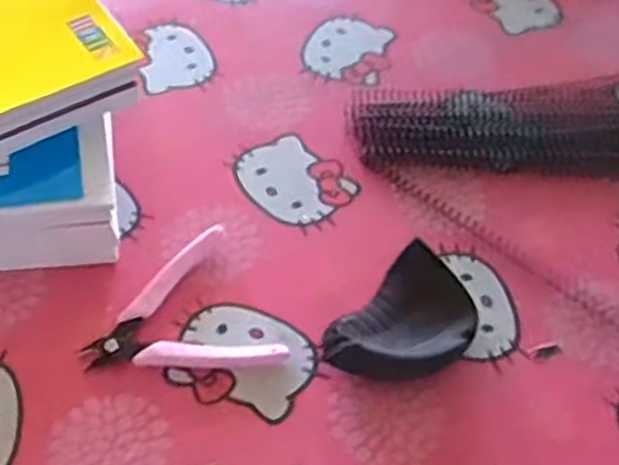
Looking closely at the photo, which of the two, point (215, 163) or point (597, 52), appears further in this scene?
point (597, 52)

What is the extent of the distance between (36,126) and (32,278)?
99 millimetres

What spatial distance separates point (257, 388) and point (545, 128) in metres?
0.314

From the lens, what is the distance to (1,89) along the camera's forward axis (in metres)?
0.463

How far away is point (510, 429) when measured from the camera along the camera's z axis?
47.9 centimetres

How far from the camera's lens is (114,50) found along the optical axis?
492 millimetres

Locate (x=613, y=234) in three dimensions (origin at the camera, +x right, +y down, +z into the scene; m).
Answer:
(0.210, 0.000, 0.580)

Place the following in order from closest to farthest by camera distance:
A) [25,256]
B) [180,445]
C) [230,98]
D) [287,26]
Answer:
[180,445], [25,256], [230,98], [287,26]

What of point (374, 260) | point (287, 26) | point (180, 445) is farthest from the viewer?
point (287, 26)

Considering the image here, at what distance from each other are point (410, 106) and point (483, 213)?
10.7 cm

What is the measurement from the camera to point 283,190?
22.16 inches

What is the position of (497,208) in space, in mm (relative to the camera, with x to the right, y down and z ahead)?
(130, -18, 569)

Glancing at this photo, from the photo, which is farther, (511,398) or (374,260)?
(374,260)

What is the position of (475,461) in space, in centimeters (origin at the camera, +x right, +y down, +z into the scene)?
(9.3, 13.0, 46.7)

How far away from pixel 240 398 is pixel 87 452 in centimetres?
9.4

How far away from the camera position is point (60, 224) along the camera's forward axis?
1.553ft

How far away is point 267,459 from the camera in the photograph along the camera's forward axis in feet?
1.460

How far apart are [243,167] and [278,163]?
0.026 m

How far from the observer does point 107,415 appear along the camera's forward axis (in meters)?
0.446

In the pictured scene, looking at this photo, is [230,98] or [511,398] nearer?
[511,398]

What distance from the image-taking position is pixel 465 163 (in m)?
0.596

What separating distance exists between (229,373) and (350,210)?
15.3 centimetres

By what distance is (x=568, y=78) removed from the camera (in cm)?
67.6
